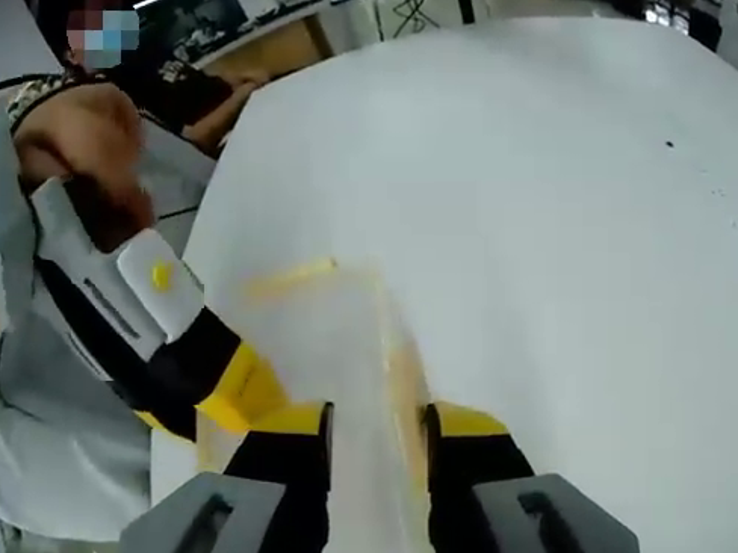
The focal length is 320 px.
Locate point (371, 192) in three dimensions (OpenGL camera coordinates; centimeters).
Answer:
(0.2, 7.9, -29.4)

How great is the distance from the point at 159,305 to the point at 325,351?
159mm

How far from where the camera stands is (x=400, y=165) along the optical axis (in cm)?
30.2

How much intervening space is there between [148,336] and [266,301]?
7.50 inches

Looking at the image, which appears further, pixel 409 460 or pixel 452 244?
pixel 452 244

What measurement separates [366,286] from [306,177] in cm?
16.8

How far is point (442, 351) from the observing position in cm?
19.9

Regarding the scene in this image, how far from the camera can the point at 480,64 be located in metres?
0.381

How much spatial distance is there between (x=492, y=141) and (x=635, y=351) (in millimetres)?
234

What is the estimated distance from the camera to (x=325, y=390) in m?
0.209

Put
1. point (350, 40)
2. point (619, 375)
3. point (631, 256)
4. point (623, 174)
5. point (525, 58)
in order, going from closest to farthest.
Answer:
point (619, 375) < point (631, 256) < point (623, 174) < point (525, 58) < point (350, 40)

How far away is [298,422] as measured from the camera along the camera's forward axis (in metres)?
0.091

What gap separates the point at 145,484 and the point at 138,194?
30.7cm

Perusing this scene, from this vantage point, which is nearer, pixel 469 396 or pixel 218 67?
pixel 469 396

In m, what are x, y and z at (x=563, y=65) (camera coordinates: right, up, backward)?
(0.288, 0.311, -0.333)

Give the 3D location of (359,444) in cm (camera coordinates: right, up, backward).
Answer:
(-0.6, -10.7, -18.3)

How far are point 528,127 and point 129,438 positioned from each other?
1.686 feet

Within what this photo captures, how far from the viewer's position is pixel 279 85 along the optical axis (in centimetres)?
56.4

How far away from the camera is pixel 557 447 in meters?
0.144

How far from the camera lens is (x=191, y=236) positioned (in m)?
0.362

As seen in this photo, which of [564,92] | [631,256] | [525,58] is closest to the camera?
[631,256]

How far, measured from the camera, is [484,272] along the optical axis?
0.217 m

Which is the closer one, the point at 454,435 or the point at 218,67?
the point at 454,435
